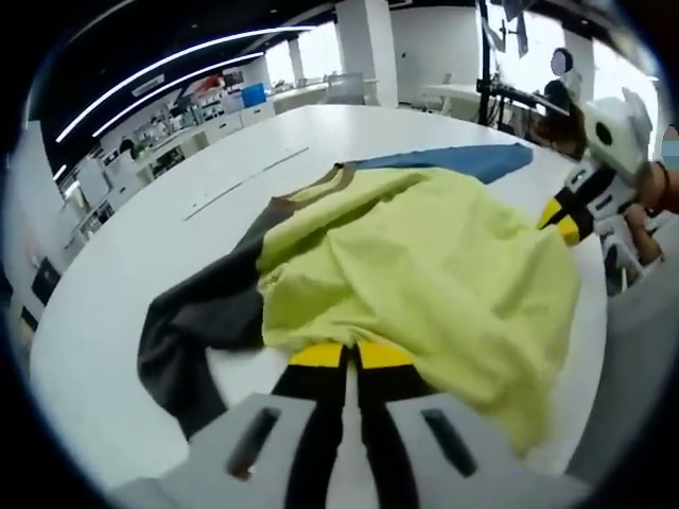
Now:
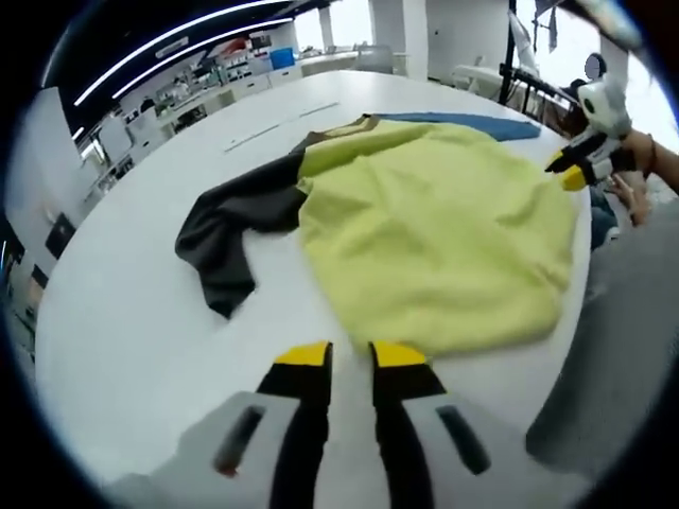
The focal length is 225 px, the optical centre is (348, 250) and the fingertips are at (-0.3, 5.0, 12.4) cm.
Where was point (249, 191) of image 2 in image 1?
[205, 295]
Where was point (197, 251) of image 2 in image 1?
[161, 383]
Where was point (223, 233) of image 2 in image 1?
[184, 359]
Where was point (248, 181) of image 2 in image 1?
[202, 283]
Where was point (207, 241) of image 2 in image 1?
[169, 368]
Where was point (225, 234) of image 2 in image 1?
[187, 360]
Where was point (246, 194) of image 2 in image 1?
[202, 300]
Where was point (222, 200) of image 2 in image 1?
[176, 310]
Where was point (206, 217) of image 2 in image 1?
[162, 334]
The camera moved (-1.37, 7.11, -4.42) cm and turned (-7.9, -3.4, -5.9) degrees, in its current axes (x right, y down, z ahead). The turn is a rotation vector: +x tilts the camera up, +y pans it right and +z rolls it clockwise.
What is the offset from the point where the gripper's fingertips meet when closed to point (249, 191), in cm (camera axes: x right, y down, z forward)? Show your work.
In image 1: (205, 295)
Lens distortion: too large to triangulate
Estimated depth ≈ 23.5 cm
Right of the camera ≈ -11.4 cm
Down from the camera ≈ -6.8 cm
Offset = (right, down, depth) − fingertips = (-11.4, -6.8, 23.5) − (-0.3, 5.0, 12.4) = (-11.1, -11.8, 11.1) cm
If I closed now, would that point be between the fingertips? no
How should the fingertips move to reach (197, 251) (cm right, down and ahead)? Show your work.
In image 1: (161, 383)
Lens distortion: too large to triangulate
Estimated depth ≈ 17.1 cm
Right of the camera ≈ -13.7 cm
Down from the camera ≈ 0.1 cm
Offset = (right, down, depth) − fingertips = (-13.7, 0.1, 17.1) − (-0.3, 5.0, 12.4) = (-13.4, -4.9, 4.7) cm
If I closed now, would that point be between the fingertips? no
